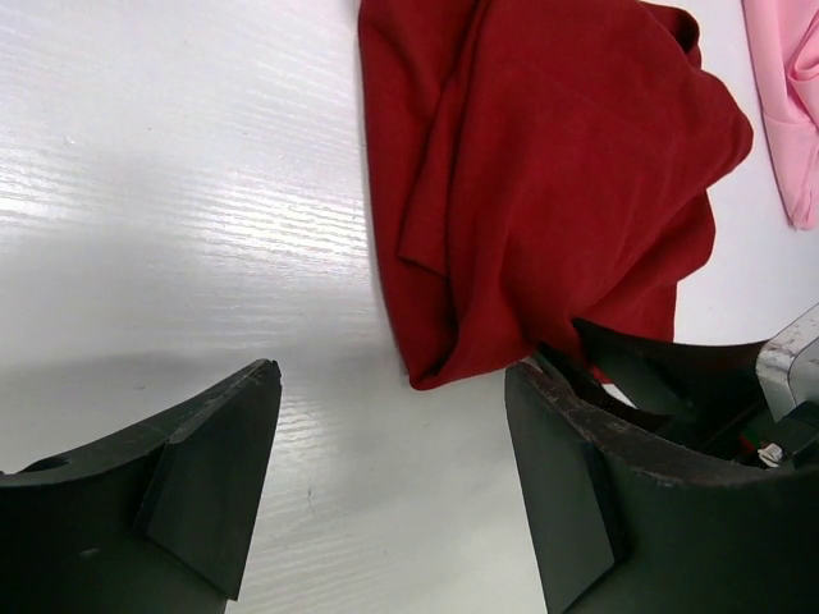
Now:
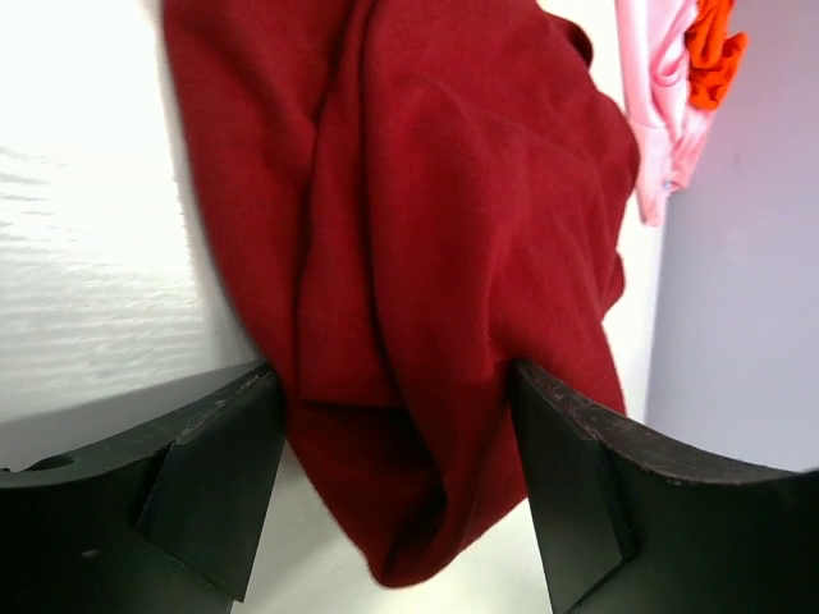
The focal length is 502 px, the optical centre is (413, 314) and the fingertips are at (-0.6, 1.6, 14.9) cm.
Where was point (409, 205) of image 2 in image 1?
[484, 148]
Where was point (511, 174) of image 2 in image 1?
[565, 140]
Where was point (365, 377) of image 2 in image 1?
[434, 252]
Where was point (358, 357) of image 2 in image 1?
[435, 238]
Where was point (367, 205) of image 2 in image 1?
[457, 142]
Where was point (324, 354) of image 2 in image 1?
[418, 231]
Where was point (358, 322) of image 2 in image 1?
[440, 216]
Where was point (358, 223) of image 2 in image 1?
[451, 153]
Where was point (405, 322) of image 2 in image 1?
[462, 222]
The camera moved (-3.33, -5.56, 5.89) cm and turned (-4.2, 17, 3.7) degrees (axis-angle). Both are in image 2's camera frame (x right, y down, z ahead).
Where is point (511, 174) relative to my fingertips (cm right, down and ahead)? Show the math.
Same point in image 1: (565, 140)
Lens distortion: small
With the camera's turn undone = (565, 140) rotated by (4.2, -17, -3.7) degrees = (401, 101)
Shift in x = 401 - 511 = -110 px
Pixels from centre = 401 - 413 = -12 px
Depth = (focal length * move right - pixels from centre * move ahead) / shift = (502 * (-3.33) - (-12) * 5.89) / (-110) = (-1671.66 - (-70.68)) / (-110) = -1600.98 / (-110) = 14.6 cm
Right of the camera = (x - centre x) * depth / focal length = (511 - 413) * 14.6 / 502 = 2.9 cm
Down from the camera = (y - centre y) * depth / focal length = (174 - 314) * 14.6 / 502 = -4.1 cm
Offset = (right, down, depth) - fingertips = (2.9, -4.1, 14.6) - (-0.6, 1.6, 14.9) = (3.5, -5.7, -0.3) cm
Between the fingers? no
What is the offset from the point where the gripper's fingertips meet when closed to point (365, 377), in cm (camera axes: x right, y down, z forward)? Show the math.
Same point in image 1: (434, 252)
Lens distortion: small
With the camera's turn undone = (434, 252) rotated by (4.2, -17, -3.7) degrees = (276, 215)
Shift in y = 215 - 377 = -162 px
Pixels from centre = 215 - 314 = -99 px
Depth = (focal length * move down - pixels from centre * move ahead) / shift = (502 * (-5.56) - (-99) * 5.89) / (-162) = (-2791.12 - (-583.11)) / (-162) = -2208.01 / (-162) = 13.6 cm
Right of the camera = (x - centre x) * depth / focal length = (365 - 413) * 13.6 / 502 = -1.3 cm
Down from the camera = (y - centre y) * depth / focal length = (377 - 314) * 13.6 / 502 = 1.7 cm
Offset = (right, down, depth) - fingertips = (-1.3, 1.7, 13.6) - (-0.6, 1.6, 14.9) = (-0.7, 0.1, -1.3) cm
Between the fingers? yes
